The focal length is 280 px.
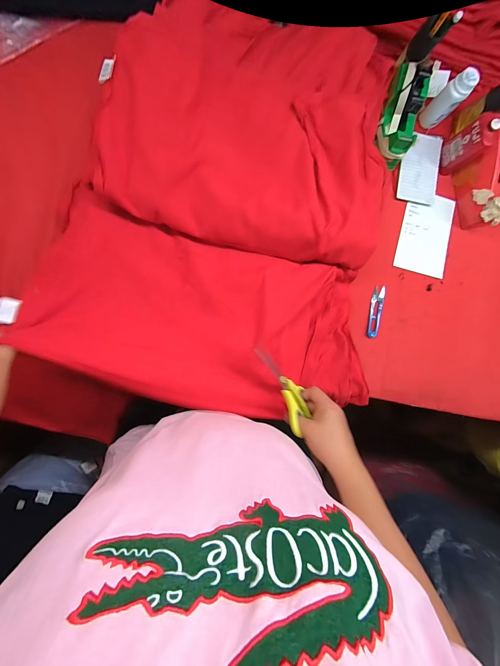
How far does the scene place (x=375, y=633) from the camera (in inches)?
6.71

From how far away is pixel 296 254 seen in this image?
1.596 feet

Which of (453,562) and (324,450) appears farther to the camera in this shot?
(453,562)

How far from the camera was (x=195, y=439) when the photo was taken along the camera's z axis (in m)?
0.346

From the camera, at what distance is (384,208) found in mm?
572

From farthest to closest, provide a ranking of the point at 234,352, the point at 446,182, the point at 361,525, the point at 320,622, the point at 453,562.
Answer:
1. the point at 453,562
2. the point at 446,182
3. the point at 234,352
4. the point at 361,525
5. the point at 320,622

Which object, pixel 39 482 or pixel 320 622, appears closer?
pixel 320 622

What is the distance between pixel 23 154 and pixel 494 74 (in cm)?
89.0

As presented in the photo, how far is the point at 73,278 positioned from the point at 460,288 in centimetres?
73.5

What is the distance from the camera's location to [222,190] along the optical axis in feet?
1.500

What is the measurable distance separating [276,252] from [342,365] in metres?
0.248

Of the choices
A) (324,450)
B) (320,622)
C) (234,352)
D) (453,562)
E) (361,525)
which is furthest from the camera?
(453,562)

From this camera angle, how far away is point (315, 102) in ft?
1.570

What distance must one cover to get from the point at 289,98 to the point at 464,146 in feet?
1.116

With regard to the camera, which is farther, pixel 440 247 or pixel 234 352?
pixel 440 247

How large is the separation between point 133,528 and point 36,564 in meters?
0.072

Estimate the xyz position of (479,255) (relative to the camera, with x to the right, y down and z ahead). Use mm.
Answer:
(488, -165, 596)

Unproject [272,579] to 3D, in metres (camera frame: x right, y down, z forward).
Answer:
(0.014, 0.161, 0.183)

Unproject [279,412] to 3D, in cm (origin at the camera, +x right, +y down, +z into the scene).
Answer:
(5.2, 13.9, 48.6)

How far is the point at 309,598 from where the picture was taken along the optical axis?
0.563 feet

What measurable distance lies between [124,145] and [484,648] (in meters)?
1.151

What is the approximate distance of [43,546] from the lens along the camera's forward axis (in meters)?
0.213

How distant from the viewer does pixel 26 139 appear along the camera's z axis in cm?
48.3
